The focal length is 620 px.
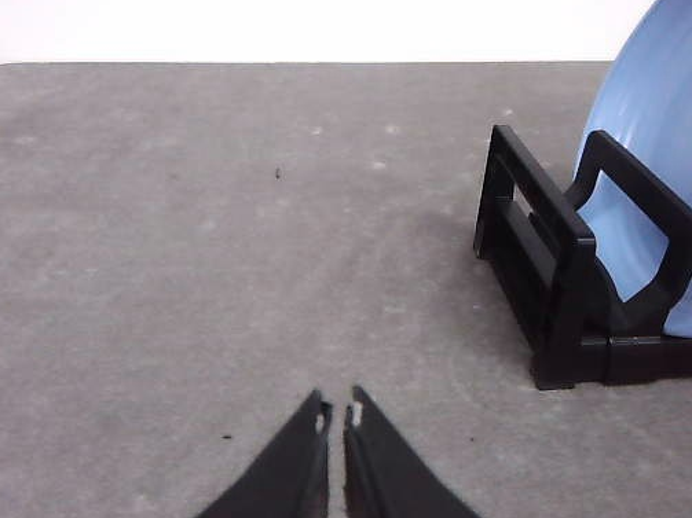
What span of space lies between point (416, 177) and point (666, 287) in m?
0.220

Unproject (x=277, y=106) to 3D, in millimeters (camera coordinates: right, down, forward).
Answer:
(-64, -143, 583)

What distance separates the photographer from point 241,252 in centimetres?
37.7

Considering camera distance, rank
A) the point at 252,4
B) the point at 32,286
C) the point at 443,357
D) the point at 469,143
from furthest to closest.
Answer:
the point at 252,4 → the point at 469,143 → the point at 32,286 → the point at 443,357

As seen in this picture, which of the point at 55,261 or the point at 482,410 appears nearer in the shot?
the point at 482,410

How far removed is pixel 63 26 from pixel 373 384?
1.924ft

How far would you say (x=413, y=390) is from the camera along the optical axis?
28.3 cm

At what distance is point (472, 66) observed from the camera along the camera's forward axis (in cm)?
68.6

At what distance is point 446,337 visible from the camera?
1.029 ft

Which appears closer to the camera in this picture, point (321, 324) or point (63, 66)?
point (321, 324)

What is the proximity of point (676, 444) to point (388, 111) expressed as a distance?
0.391 m

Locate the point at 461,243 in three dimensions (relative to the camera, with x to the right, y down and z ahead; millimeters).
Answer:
(72, -9, 387)

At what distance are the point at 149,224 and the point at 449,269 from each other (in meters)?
0.193

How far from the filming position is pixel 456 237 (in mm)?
394

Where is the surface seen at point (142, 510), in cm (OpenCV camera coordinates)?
(-7.5, 9.3, 23.0)

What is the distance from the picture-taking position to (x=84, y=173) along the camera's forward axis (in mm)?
462

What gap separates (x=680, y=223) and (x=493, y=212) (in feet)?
0.356

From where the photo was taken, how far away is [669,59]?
1.145 feet

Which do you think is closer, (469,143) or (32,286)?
(32,286)

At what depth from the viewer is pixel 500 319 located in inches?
12.84

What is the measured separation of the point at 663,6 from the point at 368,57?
1.299ft

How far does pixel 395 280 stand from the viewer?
354 mm

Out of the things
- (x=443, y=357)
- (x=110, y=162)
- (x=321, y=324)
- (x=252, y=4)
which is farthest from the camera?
(x=252, y=4)
